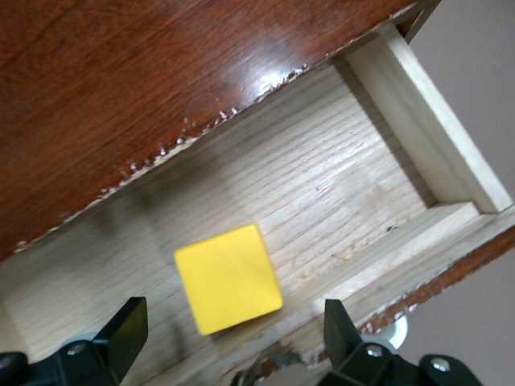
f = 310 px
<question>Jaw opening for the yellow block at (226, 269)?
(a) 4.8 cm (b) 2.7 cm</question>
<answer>(a) 4.8 cm</answer>
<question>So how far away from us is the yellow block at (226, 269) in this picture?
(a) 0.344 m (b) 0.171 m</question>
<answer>(b) 0.171 m</answer>
